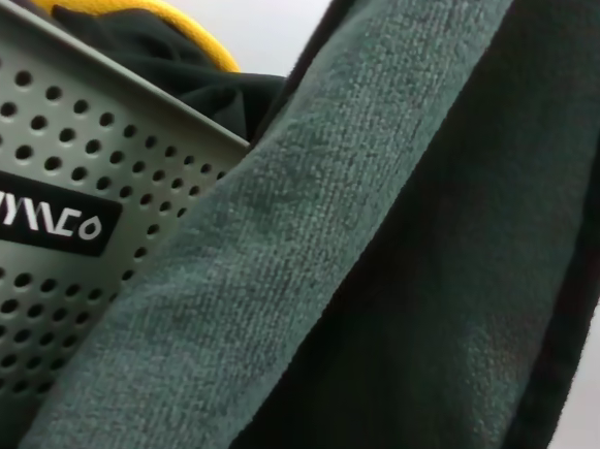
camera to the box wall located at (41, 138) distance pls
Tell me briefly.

Looks like 19.8 centimeters.

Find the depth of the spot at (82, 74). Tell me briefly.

Around 19.3 centimeters.

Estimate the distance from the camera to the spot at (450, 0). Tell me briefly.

10.5 centimeters.

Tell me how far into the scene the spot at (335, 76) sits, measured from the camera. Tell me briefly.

It's about 10.7 centimeters away.

